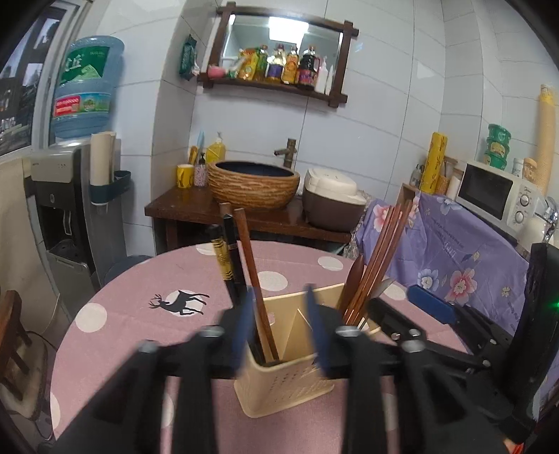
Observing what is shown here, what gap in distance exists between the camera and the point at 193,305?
347 millimetres

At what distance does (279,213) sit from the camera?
83.6cm

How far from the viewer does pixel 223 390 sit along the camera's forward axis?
0.217 meters

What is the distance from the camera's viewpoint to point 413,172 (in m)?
1.159

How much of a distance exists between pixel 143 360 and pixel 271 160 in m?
1.132

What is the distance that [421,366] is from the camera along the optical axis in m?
0.060

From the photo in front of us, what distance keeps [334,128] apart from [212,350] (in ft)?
3.909

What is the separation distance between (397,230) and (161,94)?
86.9 centimetres

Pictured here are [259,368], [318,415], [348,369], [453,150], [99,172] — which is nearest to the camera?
[348,369]

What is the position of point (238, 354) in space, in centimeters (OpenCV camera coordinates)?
(-1.7, 5.2, 7.6)

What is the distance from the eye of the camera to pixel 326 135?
1075 millimetres

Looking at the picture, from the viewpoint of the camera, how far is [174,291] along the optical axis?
36.7cm

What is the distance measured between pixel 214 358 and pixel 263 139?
1122mm

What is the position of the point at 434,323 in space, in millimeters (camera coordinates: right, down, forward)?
(367, 223, 377)

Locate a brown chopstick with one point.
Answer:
[253, 277]

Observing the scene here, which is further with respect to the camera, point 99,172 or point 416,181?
point 416,181

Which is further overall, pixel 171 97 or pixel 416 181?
pixel 416 181

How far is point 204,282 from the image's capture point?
40.9cm
